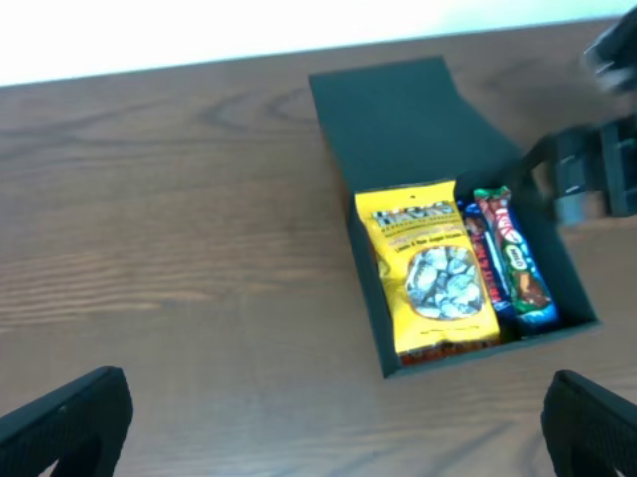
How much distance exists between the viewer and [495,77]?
1.995 feet

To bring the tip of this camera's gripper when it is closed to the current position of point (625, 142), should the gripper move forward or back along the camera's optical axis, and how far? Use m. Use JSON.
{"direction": "forward", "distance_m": 0.185}

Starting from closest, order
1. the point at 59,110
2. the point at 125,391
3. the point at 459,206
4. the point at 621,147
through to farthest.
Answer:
the point at 125,391 < the point at 621,147 < the point at 459,206 < the point at 59,110

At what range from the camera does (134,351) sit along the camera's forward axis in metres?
0.462

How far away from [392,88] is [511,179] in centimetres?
22.0

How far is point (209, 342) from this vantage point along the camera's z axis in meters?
0.465

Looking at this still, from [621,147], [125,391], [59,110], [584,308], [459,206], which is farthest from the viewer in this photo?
[59,110]

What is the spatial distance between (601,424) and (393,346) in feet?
1.035

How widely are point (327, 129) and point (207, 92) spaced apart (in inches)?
7.16

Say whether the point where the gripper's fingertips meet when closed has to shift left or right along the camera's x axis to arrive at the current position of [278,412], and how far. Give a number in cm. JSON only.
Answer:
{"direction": "left", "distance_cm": 4.3}

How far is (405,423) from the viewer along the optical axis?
43.0 cm

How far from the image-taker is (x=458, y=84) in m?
0.603

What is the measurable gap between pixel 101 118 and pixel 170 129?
0.317 ft

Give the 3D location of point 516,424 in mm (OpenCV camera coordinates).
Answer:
(202, 189, 428)

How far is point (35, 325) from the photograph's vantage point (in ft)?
1.558

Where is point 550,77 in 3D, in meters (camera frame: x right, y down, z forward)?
(0.335, -0.233, 0.607)

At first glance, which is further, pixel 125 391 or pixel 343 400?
pixel 343 400

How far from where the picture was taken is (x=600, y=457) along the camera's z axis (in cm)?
7.5

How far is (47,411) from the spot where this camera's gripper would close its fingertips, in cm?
5.3

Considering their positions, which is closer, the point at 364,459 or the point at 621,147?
the point at 621,147

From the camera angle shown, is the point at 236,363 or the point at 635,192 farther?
the point at 236,363

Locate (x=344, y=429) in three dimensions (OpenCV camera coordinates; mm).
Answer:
(26, 192, 429)

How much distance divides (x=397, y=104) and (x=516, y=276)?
281mm

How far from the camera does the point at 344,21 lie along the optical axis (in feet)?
1.994

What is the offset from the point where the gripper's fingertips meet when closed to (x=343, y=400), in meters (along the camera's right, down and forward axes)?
(0.023, 0.133, 0.345)

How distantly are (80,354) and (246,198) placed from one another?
0.815ft

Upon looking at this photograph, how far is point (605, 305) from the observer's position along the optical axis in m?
0.474
